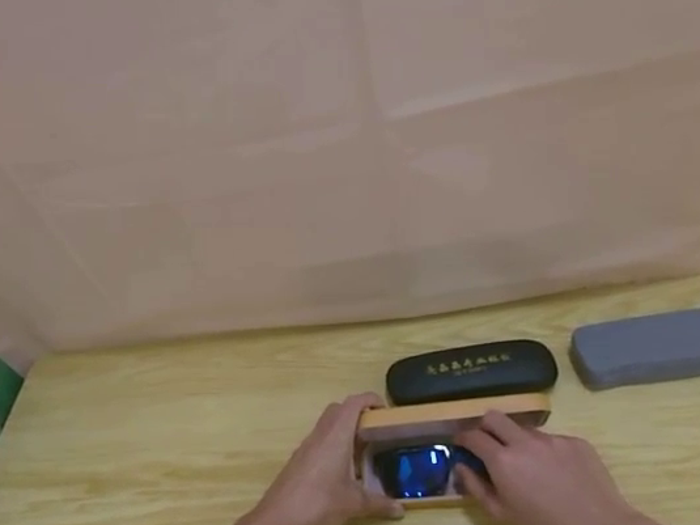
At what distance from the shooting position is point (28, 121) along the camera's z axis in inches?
19.35

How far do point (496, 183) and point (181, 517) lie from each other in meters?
0.445

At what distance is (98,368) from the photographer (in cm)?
71.7

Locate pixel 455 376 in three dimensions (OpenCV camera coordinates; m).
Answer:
(0.099, 0.120, 0.585)

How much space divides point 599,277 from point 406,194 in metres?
0.258

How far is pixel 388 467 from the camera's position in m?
0.540

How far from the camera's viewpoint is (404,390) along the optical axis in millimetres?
590

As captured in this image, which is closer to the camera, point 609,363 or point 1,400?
point 609,363

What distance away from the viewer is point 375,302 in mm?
678

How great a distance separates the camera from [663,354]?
56.5cm

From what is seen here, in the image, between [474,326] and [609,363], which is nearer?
[609,363]

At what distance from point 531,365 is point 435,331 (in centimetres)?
12.8

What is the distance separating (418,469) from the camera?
0.559 m

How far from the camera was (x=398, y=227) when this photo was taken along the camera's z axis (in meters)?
0.596

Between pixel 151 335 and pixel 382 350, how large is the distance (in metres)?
0.277

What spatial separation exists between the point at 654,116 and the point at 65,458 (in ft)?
2.163

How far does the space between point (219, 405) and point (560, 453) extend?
359 mm

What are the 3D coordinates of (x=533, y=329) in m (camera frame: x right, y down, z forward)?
(0.188, 0.078, 0.650)

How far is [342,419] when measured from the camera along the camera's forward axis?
490 mm

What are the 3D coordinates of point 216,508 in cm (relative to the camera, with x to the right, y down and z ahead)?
(-12.4, 25.5, 54.9)

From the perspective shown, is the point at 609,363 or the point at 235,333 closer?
the point at 609,363
